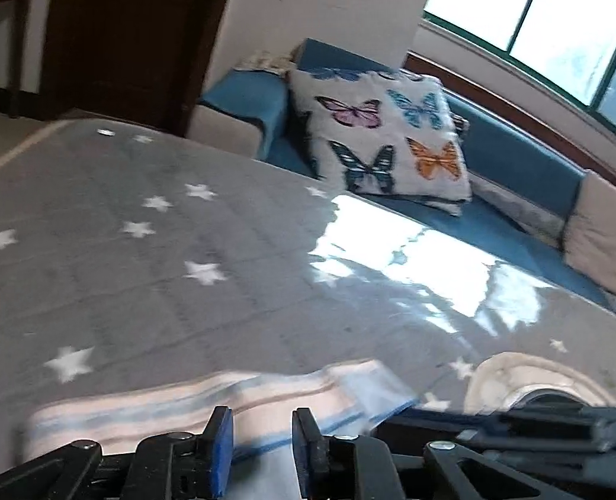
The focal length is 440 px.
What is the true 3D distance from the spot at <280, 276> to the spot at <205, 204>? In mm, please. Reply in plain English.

The 3D distance between the spot at <280, 276> and the spot at <205, 204> comes to 108 millimetres.

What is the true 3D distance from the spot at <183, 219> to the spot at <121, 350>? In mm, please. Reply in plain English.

The 3D distance between the spot at <183, 219> and the spot at <121, 350> comes to 155 millimetres.

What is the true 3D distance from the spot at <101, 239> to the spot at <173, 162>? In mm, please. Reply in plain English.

The 3D distance between the spot at <101, 239> and the spot at <173, 162> comes to 162 millimetres.

